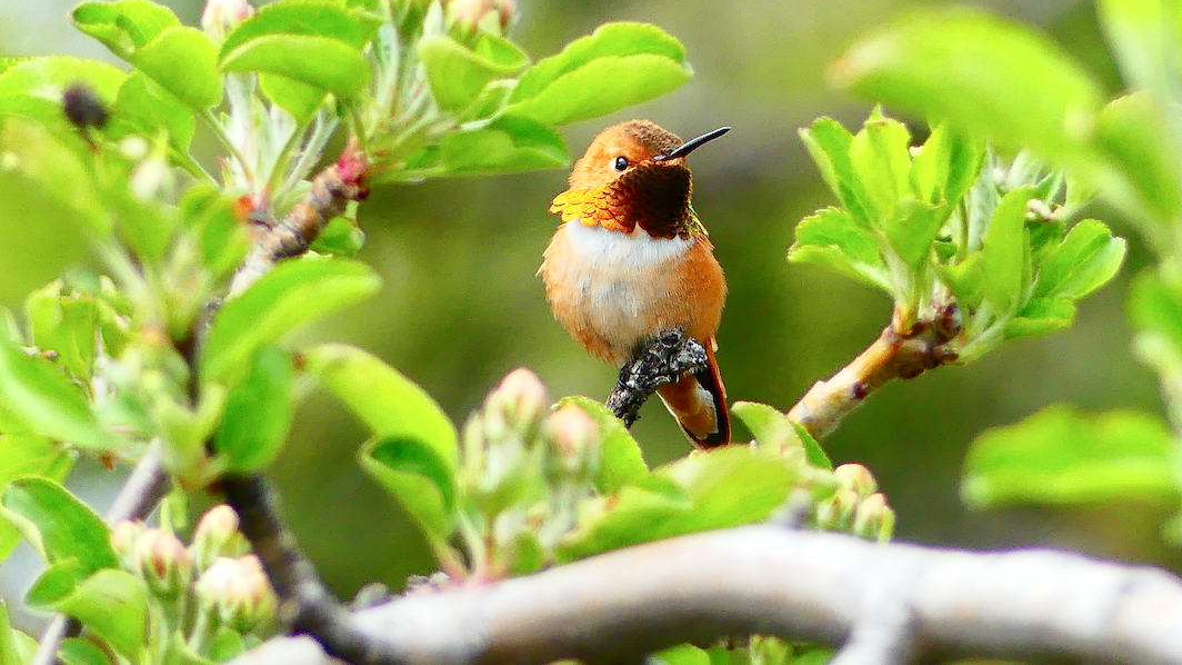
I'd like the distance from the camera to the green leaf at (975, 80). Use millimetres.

That's 319 millimetres.

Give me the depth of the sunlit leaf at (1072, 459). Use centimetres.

Around 32.4 centimetres.

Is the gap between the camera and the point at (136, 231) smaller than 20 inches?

Yes.

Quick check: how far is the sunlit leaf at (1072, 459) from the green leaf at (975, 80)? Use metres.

It comes to 0.063 metres.

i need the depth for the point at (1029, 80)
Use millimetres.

I'd estimate 321 millimetres.

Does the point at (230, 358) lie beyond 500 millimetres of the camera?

No.

